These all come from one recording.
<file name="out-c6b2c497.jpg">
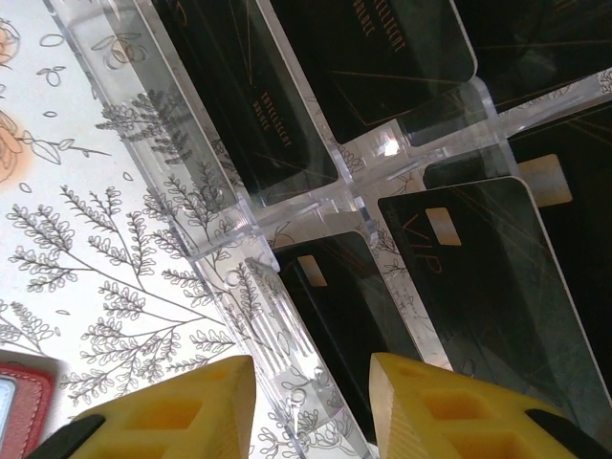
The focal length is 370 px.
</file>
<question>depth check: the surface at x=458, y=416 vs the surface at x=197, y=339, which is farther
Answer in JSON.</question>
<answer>{"answer": "surface at x=197, y=339"}</answer>
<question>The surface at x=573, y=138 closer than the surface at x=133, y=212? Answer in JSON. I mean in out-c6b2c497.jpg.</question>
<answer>{"answer": true}</answer>
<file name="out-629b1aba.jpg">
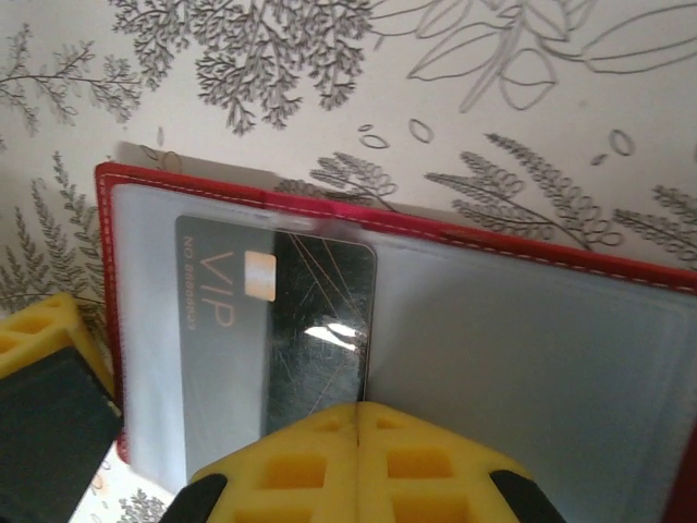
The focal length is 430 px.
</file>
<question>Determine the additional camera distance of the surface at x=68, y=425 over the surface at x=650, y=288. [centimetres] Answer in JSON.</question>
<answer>{"answer_cm": 4.7}</answer>
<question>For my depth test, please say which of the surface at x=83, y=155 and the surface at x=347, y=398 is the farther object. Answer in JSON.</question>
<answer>{"answer": "surface at x=83, y=155"}</answer>
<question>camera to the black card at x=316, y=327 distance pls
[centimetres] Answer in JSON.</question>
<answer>{"answer_cm": 9.9}</answer>
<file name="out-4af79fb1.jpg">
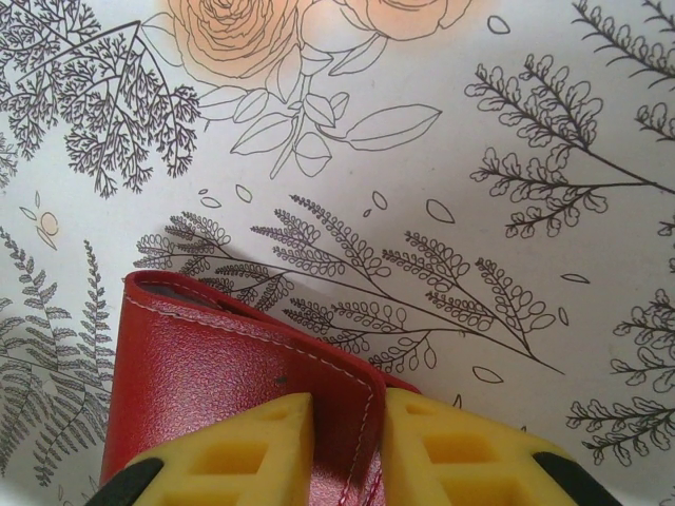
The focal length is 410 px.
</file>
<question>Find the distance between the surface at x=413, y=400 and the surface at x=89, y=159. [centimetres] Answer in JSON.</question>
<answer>{"answer_cm": 11.0}</answer>
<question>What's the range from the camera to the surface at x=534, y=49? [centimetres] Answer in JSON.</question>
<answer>{"answer_cm": 7.6}</answer>
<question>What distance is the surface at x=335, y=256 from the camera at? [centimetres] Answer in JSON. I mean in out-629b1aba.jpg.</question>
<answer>{"answer_cm": 9.3}</answer>
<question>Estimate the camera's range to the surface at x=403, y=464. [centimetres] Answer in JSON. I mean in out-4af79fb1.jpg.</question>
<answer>{"answer_cm": 6.2}</answer>
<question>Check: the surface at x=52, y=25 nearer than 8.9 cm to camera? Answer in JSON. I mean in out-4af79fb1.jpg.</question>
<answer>{"answer": false}</answer>
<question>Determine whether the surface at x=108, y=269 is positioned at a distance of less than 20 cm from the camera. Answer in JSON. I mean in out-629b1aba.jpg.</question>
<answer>{"answer": true}</answer>
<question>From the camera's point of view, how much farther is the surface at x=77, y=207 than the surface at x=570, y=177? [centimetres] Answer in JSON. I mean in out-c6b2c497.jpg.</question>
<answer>{"answer_cm": 7.1}</answer>
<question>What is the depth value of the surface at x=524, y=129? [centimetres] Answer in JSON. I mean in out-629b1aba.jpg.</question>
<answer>{"answer_cm": 7.5}</answer>
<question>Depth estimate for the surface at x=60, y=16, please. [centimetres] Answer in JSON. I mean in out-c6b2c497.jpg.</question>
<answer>{"answer_cm": 14.0}</answer>
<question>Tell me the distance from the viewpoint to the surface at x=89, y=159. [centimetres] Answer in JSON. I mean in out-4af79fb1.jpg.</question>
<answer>{"answer_cm": 11.8}</answer>
